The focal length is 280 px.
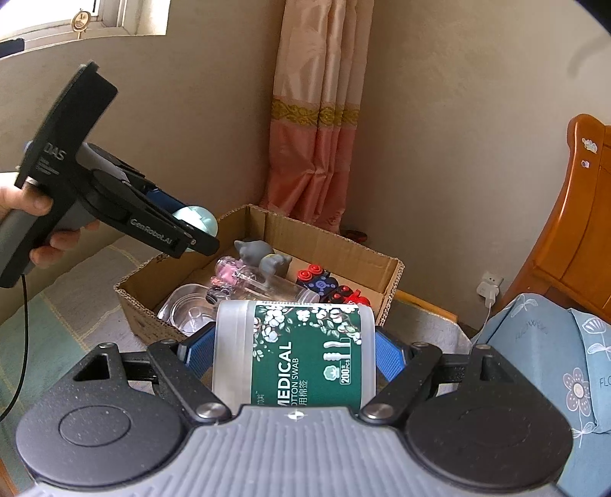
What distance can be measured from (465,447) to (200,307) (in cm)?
30.9

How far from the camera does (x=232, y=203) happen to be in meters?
0.804

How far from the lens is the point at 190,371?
0.075 meters

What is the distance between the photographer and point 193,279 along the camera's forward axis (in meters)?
0.367

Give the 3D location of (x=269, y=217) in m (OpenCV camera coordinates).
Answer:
(-0.039, -0.068, 0.429)

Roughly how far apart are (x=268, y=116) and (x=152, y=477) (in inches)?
33.99

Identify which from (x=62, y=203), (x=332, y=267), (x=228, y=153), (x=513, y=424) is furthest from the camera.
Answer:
(x=228, y=153)

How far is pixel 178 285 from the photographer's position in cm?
35.0

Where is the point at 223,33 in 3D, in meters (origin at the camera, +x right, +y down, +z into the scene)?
(-0.156, -0.504, 0.463)

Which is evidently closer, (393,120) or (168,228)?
(168,228)

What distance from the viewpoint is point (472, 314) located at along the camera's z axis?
3.312 ft

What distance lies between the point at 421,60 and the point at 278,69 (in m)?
0.484

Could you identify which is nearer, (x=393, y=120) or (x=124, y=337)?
(x=124, y=337)

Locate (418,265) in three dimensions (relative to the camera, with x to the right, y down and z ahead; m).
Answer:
(0.488, 0.014, 1.050)

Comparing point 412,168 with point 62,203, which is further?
point 412,168

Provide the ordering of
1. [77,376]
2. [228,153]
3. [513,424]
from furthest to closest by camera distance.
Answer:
[228,153], [77,376], [513,424]

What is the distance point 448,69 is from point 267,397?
1.003 meters

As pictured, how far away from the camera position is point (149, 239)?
180 mm

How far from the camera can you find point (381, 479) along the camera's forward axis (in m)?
0.036

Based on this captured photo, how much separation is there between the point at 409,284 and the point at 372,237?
0.253 metres

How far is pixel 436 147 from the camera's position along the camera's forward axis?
810 mm

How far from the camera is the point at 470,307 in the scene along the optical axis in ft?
3.295

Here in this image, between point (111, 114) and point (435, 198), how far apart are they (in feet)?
3.178
